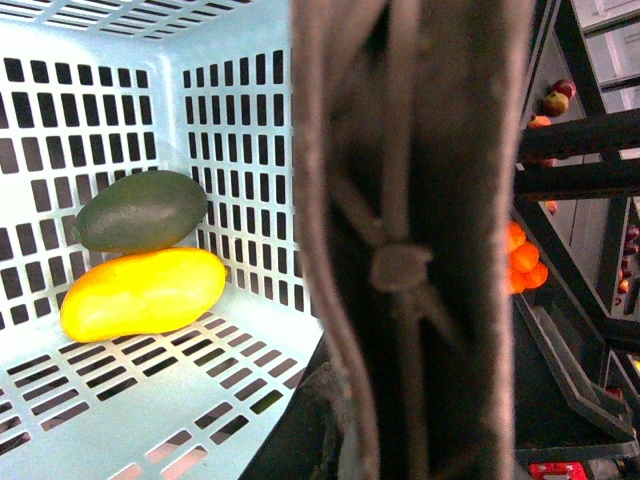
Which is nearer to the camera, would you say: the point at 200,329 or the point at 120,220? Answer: The point at 120,220
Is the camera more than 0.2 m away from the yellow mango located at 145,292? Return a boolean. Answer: True
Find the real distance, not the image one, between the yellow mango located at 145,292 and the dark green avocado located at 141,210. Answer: 0.059 m
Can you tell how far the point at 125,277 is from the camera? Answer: 0.286 m
